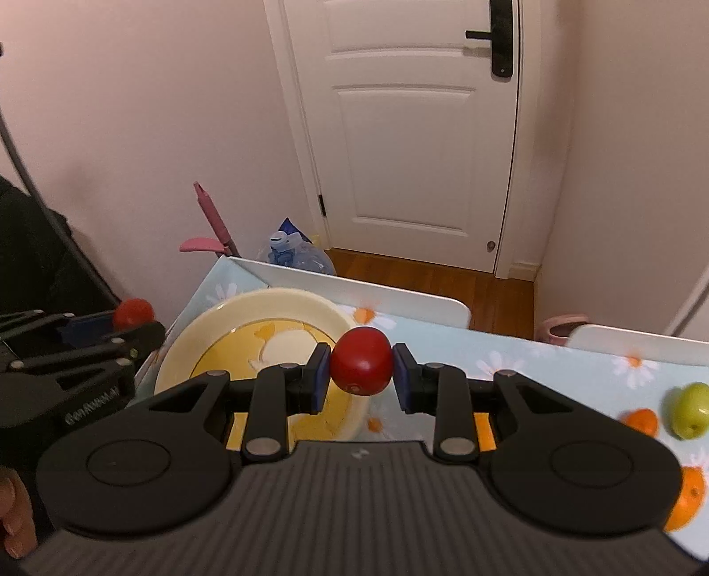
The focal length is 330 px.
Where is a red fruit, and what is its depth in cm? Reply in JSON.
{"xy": [360, 360], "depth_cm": 12.5}
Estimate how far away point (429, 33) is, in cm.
79.7
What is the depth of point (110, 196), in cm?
58.1
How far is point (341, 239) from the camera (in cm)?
155.3
